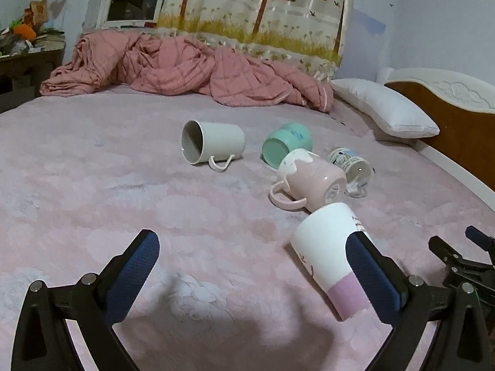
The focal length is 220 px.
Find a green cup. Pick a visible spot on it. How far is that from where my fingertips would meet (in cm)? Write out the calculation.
Where the fingertips would meet: pixel (250, 225), depth ≈ 13.1 cm
Green cup: pixel (288, 143), depth ≈ 43.6 cm
Ahead = object depth - fingertip depth = 43.6 - 13.1 = 30.5 cm
Right of the fingertips ≈ 7.4 cm
Down from the fingertips ≈ -8.3 cm
Straight-line distance = √(ahead² + right² + down²) = √(30.5² + 7.4² + (-8.3)²) = 32.5 cm
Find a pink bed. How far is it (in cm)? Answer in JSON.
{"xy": [71, 180], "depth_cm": 26.0}
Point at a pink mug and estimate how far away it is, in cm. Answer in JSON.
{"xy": [310, 180], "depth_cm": 31.5}
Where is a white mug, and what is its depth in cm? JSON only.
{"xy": [215, 143], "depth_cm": 39.5}
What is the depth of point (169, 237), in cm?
22.6
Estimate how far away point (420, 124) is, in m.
0.83
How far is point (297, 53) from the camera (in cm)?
120.8
